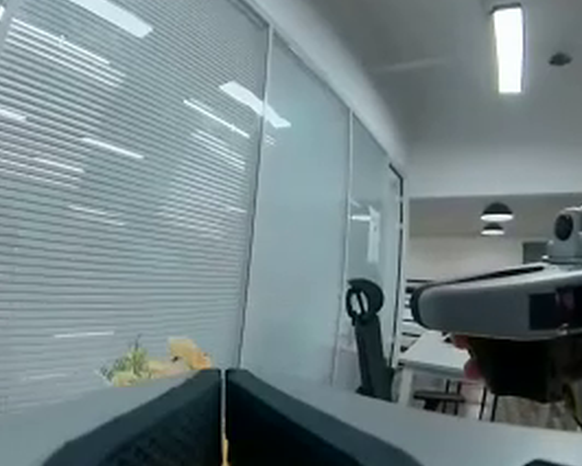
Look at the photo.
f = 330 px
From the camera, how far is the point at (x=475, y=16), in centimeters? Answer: ~262.0 cm
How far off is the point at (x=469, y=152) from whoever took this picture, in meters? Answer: ~3.965 m
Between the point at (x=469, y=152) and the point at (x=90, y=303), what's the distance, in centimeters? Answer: ~438.4 cm
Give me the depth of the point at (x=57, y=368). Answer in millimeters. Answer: ~717 mm
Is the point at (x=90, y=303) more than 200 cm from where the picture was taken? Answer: no
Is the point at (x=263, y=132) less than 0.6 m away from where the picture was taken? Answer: no
